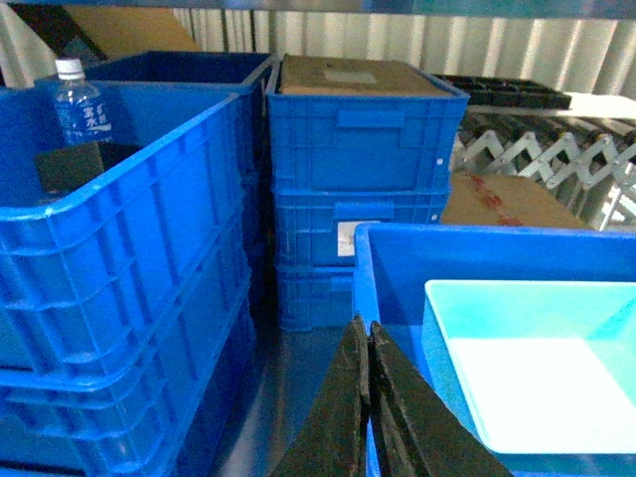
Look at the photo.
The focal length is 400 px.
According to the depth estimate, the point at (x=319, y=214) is 69.5 cm from the camera.
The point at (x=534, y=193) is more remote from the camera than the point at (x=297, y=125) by 40.8 cm.
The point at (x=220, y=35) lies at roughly 143.8 cm from the camera.
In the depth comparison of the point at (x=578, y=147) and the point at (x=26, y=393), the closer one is the point at (x=26, y=393).
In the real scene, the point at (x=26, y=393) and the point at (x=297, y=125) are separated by 46.6 cm, point to point.
